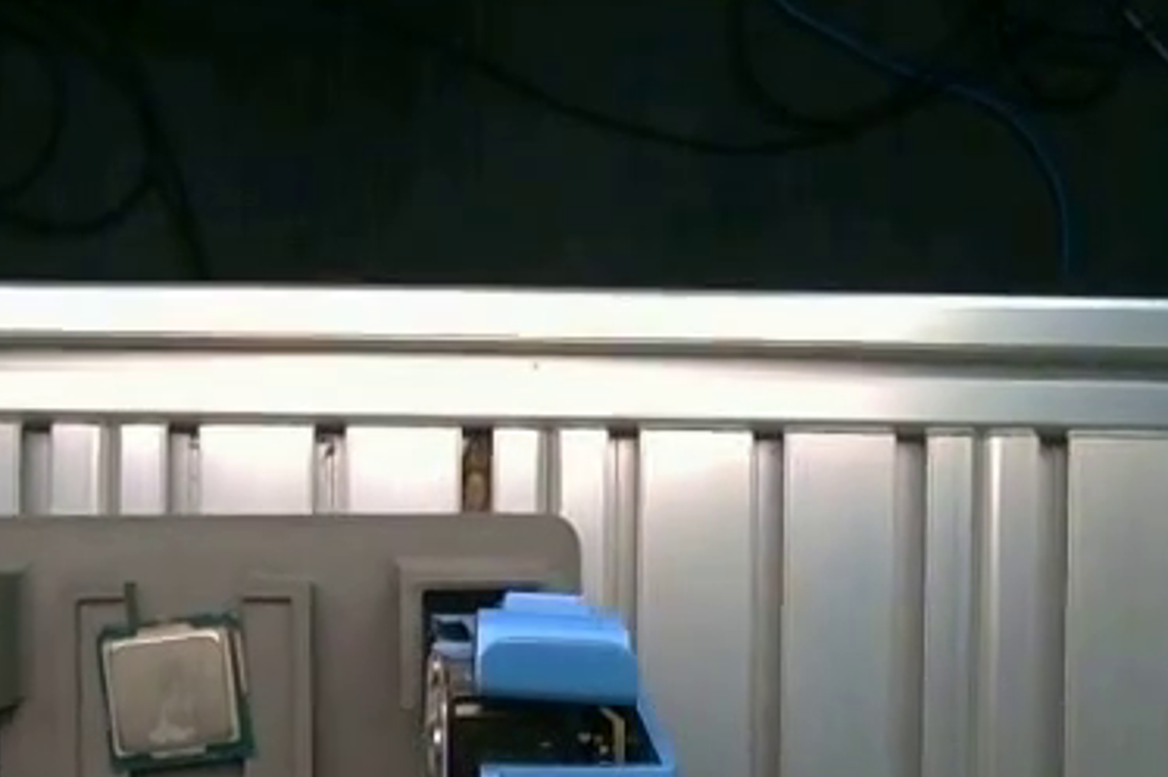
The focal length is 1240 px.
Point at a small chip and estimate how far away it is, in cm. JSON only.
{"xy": [173, 678], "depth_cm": 31.5}
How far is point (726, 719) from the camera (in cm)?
34.0
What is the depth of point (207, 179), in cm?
117.6
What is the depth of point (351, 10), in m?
1.17
